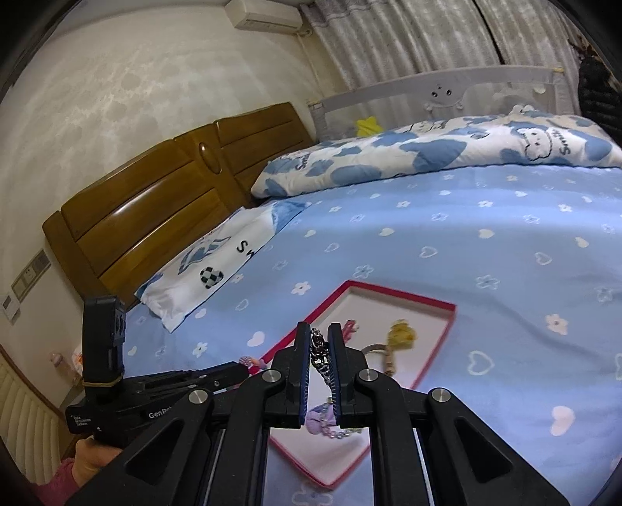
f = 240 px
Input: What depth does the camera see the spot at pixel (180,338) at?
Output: The depth is 0.506 meters.
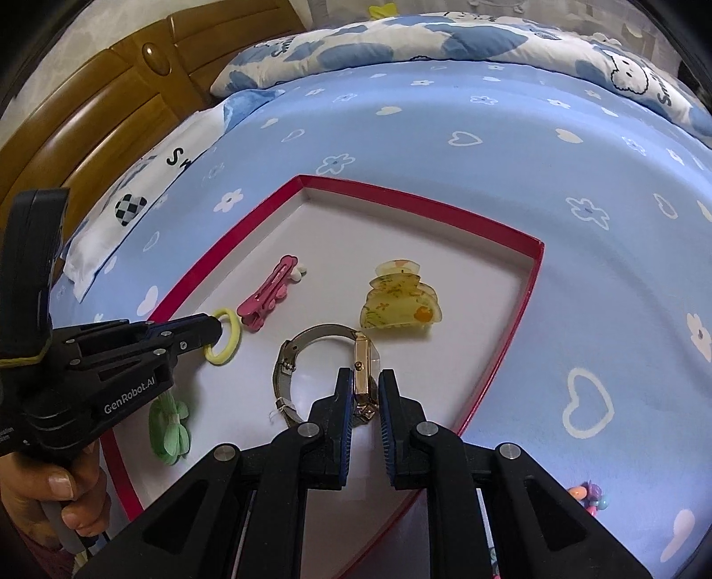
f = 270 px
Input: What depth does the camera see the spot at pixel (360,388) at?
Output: The depth is 0.121 meters.
